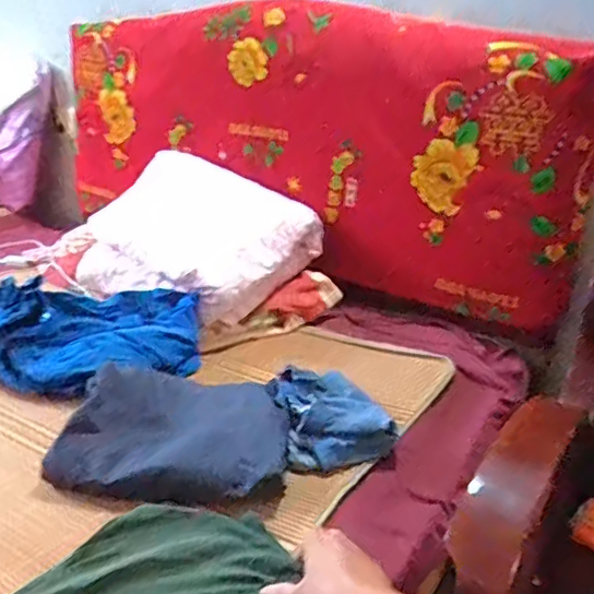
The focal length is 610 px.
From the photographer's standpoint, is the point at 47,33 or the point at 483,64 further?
the point at 47,33

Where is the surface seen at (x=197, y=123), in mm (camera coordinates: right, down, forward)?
(-236, -409, 1438)

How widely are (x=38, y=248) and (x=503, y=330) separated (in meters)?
1.098

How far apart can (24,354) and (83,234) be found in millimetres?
518

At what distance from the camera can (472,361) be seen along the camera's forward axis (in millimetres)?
1072

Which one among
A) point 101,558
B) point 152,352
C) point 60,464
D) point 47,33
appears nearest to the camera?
point 101,558

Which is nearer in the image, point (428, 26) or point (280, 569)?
point (280, 569)

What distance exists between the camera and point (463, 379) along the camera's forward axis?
1041 mm

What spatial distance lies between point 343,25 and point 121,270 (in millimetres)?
648

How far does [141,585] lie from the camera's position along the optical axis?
59.2 cm

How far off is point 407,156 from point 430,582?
772mm

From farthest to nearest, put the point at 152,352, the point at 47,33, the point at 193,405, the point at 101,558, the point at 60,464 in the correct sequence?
the point at 47,33
the point at 152,352
the point at 193,405
the point at 60,464
the point at 101,558

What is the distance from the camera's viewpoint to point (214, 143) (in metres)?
1.430

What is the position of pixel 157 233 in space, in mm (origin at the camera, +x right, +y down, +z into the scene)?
(-279, -128, 1222)

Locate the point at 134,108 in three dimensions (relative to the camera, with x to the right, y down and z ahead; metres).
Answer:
(-0.399, -0.464, 1.499)

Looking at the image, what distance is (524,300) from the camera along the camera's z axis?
49.36 inches

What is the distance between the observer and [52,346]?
3.224 ft

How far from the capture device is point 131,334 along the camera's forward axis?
1000mm

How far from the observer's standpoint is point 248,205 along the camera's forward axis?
128.1 centimetres

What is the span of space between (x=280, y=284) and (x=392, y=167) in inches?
12.60

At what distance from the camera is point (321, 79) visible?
1.241 m

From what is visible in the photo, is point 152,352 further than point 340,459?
Yes

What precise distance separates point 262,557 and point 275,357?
1.690 feet
